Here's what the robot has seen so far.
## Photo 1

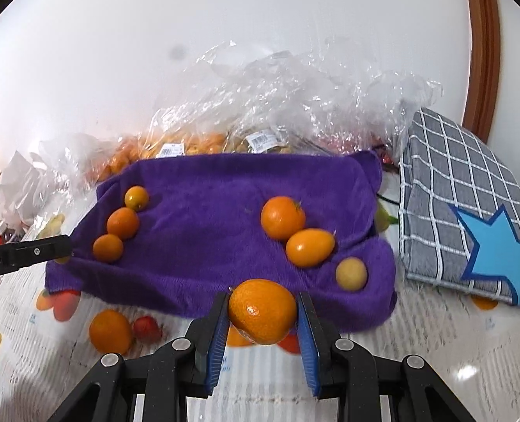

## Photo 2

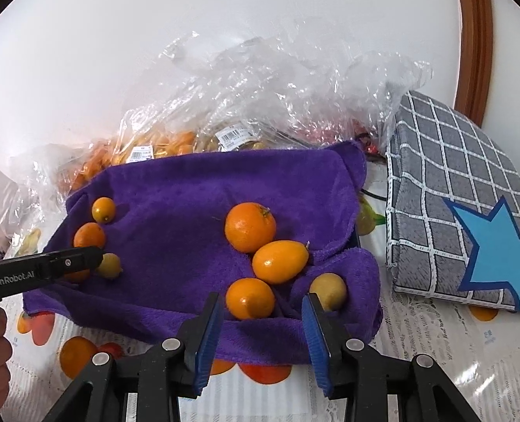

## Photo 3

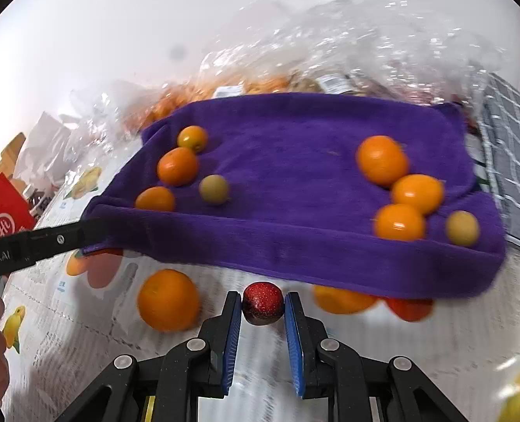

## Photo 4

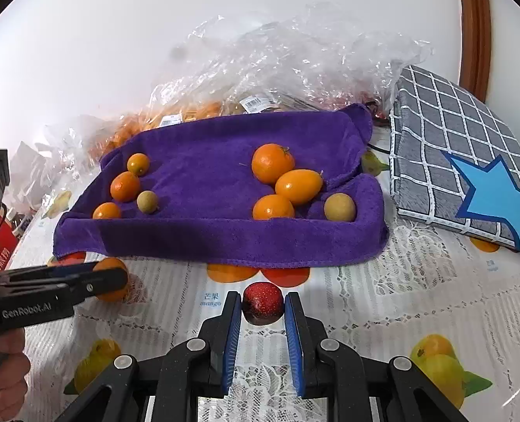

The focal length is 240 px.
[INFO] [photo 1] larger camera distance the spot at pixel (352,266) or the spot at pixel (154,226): spot at pixel (154,226)
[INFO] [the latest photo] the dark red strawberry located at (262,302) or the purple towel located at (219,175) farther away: purple towel
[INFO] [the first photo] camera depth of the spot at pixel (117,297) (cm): 18.8
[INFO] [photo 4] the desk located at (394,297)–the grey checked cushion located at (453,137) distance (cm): 24.3
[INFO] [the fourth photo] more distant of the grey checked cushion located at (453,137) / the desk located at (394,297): grey checked cushion
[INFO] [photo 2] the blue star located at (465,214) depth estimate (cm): 18.5
